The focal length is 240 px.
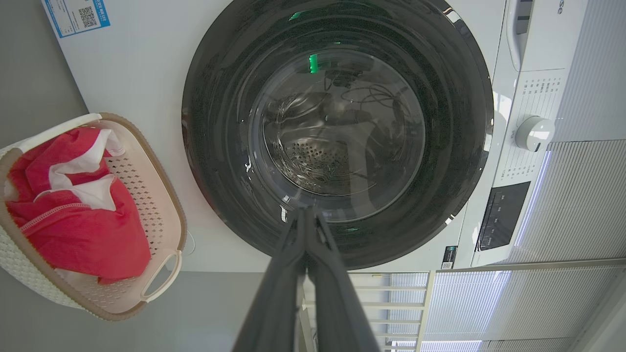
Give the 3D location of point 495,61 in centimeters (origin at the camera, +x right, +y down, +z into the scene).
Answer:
(23.7, -14.2, 30.0)

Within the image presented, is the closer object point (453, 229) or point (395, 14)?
point (395, 14)

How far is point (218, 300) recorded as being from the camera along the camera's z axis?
31.46 inches

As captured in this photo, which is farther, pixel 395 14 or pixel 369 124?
pixel 369 124

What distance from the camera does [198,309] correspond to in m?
0.695

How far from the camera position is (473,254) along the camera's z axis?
45.9 cm

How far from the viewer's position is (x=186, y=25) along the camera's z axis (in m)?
0.322

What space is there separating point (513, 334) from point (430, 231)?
204.0cm

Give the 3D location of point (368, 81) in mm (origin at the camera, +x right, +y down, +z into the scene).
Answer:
(83, -131, 351)

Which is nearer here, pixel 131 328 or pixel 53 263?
pixel 53 263

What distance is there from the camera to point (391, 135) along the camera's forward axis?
382 mm

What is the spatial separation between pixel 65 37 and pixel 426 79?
0.545 metres

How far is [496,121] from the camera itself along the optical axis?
0.339 meters

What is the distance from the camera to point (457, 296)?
5.001ft

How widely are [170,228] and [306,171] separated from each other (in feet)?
0.946

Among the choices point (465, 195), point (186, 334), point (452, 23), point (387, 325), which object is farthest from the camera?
point (387, 325)

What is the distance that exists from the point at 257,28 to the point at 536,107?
1.331ft

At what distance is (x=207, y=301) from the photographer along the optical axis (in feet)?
2.432

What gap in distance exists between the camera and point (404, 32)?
283mm

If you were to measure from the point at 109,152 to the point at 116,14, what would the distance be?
0.204 m

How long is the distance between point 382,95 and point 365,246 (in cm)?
25.5

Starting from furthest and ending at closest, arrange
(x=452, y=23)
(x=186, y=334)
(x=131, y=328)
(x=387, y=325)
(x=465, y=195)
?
1. (x=387, y=325)
2. (x=186, y=334)
3. (x=131, y=328)
4. (x=465, y=195)
5. (x=452, y=23)

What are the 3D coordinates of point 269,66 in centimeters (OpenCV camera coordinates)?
(-6.1, -14.5, 33.1)
